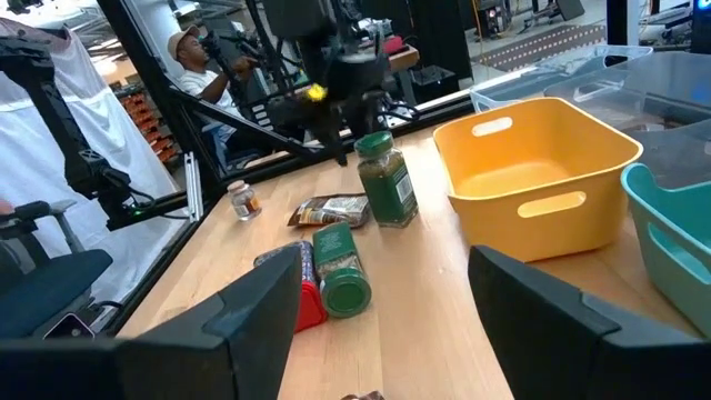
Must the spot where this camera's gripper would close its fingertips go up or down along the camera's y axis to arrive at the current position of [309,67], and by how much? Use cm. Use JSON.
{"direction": "up", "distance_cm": 17.8}

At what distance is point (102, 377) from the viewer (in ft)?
0.113

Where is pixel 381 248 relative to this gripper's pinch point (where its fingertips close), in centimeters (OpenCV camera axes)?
(2.4, 3.7, 30.5)

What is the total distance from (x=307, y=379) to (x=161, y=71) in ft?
2.071

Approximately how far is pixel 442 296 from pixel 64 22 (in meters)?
3.971

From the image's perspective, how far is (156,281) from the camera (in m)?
0.555

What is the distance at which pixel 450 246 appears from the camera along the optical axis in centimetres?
37.4

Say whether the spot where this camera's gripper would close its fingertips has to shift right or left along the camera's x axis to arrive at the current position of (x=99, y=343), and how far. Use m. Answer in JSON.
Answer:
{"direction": "left", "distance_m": 0.035}

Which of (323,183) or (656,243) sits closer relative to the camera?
(656,243)

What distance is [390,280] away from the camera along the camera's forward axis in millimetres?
359

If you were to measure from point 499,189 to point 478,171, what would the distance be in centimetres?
4.4

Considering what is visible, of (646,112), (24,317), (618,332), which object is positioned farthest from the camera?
(24,317)

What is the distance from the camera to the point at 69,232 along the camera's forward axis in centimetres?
179.2

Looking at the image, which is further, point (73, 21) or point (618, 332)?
point (73, 21)

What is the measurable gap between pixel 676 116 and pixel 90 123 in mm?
3099

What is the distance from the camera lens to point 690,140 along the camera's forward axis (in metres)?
0.277

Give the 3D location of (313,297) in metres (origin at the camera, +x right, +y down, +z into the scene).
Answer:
(-0.034, 0.087, 0.324)

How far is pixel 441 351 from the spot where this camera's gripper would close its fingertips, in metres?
0.193

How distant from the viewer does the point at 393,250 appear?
15.82 inches

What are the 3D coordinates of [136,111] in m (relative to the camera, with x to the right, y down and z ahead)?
(-2.055, -0.845, 3.410)

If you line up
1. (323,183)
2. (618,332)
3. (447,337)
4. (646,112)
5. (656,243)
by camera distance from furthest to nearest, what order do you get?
(323,183), (646,112), (447,337), (656,243), (618,332)

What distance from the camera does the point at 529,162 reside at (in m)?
0.447

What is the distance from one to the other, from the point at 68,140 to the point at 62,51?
2589mm

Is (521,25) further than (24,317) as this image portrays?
Yes

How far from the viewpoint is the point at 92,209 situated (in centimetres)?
214.3

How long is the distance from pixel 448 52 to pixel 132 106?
296.7 centimetres

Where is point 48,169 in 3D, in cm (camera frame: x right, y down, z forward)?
(-176.2, -17.9, 207.1)
